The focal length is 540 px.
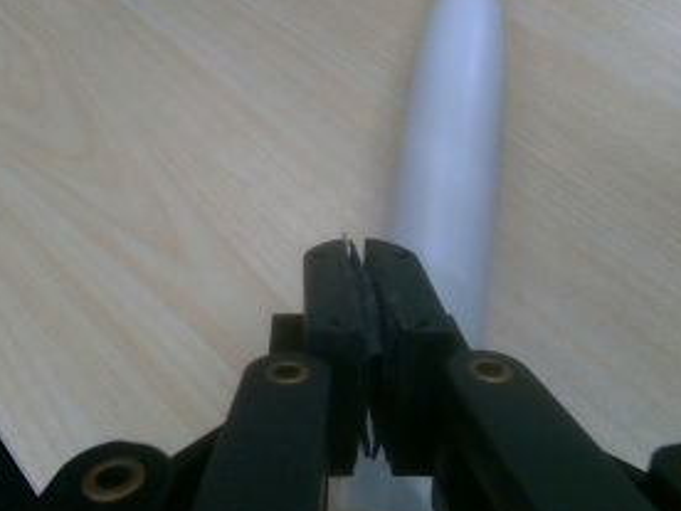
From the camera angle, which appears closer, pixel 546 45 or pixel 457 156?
pixel 457 156

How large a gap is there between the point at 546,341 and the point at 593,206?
42mm

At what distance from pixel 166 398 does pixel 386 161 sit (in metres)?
0.088

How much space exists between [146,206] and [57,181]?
0.031 metres

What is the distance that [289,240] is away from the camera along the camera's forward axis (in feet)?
0.485

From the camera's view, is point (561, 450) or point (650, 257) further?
point (650, 257)

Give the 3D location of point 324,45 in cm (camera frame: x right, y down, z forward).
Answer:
(-0.6, -7.0, 17.6)

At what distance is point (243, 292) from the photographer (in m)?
0.142

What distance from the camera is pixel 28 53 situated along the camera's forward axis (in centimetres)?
18.0

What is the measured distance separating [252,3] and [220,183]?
74 mm

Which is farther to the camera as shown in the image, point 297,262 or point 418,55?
point 418,55

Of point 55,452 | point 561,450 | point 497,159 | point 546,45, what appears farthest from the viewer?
point 546,45

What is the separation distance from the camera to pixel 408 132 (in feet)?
0.508

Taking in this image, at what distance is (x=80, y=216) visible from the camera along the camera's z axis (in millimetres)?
153

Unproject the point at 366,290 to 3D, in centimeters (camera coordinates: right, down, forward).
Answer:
(0.4, 0.6, 9.2)

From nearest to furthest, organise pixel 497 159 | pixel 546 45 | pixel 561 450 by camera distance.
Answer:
1. pixel 561 450
2. pixel 497 159
3. pixel 546 45

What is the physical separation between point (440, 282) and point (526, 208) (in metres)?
0.037

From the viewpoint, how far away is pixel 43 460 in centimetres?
12.6

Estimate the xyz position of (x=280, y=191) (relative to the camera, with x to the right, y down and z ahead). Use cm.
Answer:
(-1.8, -1.9, 15.4)

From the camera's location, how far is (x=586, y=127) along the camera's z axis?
0.524ft

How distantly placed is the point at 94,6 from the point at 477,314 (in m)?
0.172

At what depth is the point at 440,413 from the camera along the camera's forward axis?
0.073m

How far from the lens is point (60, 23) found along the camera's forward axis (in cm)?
18.6
